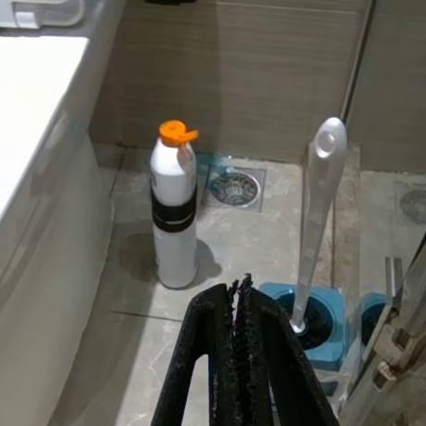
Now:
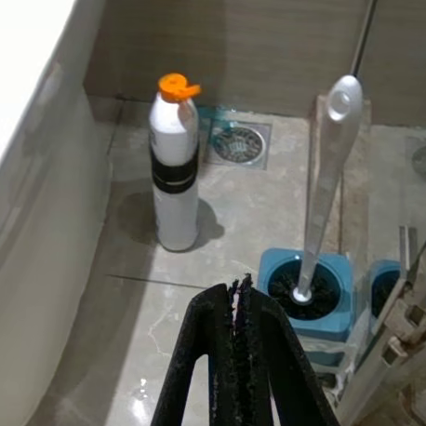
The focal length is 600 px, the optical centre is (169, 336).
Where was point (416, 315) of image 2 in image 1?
[402, 339]
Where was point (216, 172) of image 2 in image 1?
[213, 214]
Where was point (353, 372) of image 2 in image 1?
[346, 400]
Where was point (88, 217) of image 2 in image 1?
[91, 255]
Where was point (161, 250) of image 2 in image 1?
[160, 287]
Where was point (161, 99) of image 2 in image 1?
[161, 144]
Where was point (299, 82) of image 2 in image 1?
[292, 130]
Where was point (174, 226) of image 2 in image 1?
[173, 264]
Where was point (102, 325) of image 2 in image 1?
[103, 358]
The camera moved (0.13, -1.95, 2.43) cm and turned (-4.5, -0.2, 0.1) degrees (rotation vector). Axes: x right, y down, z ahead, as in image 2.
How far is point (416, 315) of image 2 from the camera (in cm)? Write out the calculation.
Match in image 1: (402, 339)
Lens distortion: small
Without the rotation = (402, 339) rotated by (4.5, 0.2, -0.1) degrees = (405, 291)
Parallax in y = 291 - 315 = -24 px
Pixels from centre = 291 - 336 = -45 px
Depth = (focal length * move down - pixels from centre * move ahead) / parallax = (600 * (-1.95) - (-45) * 2.43) / (-24) = (-1170 - (-109.35)) / (-24) = -1060.65 / (-24) = 44.2 cm
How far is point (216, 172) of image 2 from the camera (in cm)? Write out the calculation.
Match in image 1: (213, 214)
Lens distortion: small
Without the rotation = (213, 214) rotated by (4.5, 0.2, -0.1) degrees = (216, 164)
Parallax in y = 164 - 172 = -8 px, too small to triangulate
Depth by eye ≈ 95.0 cm
